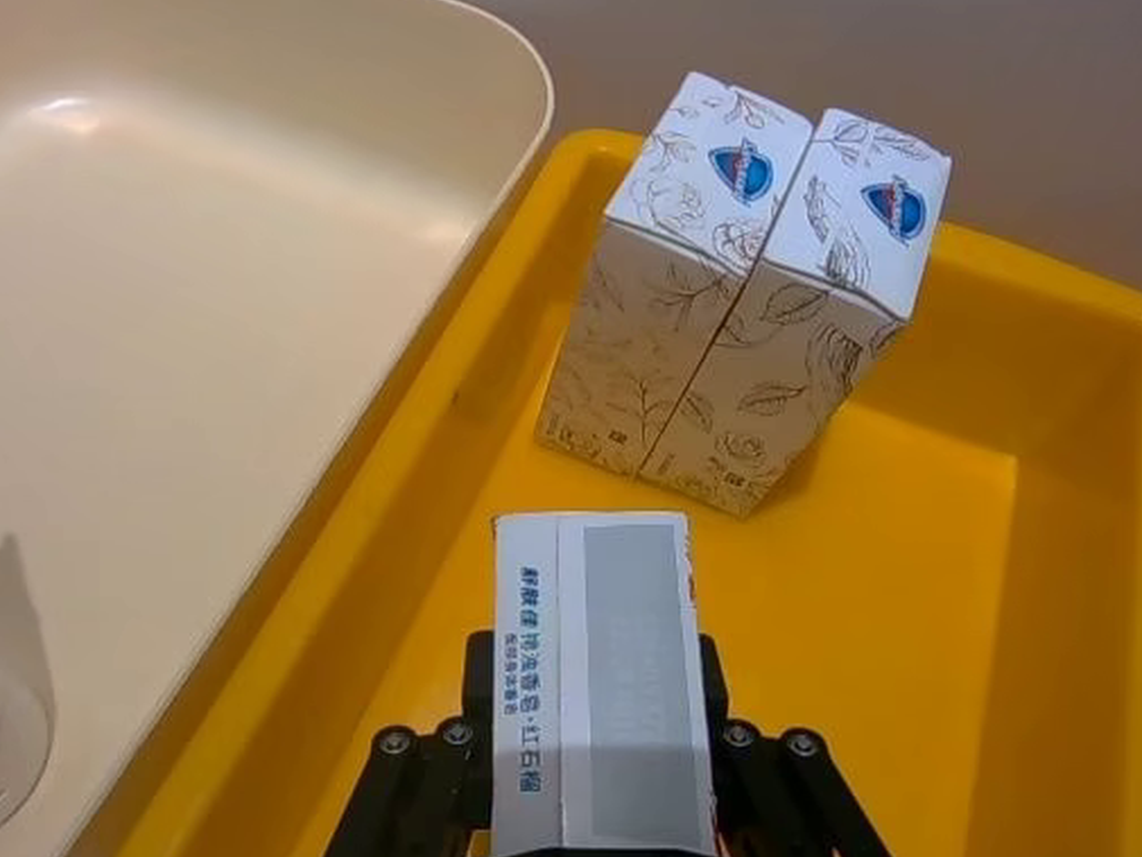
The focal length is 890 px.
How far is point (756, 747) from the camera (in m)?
0.15
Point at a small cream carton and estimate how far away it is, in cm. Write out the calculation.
Location: (598, 672)
Edges: (494, 685), (705, 683)
Apparent size = sqrt((705 - 494)^2 + (685 - 683)^2) = 211 px
Real size ≈ 3.4 cm
Distance from the camera = focal length * real size / apparent size = 890 * 3.4 / 211 = 14.3 cm
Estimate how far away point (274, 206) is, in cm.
33.8
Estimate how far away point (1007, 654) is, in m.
0.25
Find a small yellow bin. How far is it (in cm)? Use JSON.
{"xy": [1077, 622], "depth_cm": 21.4}
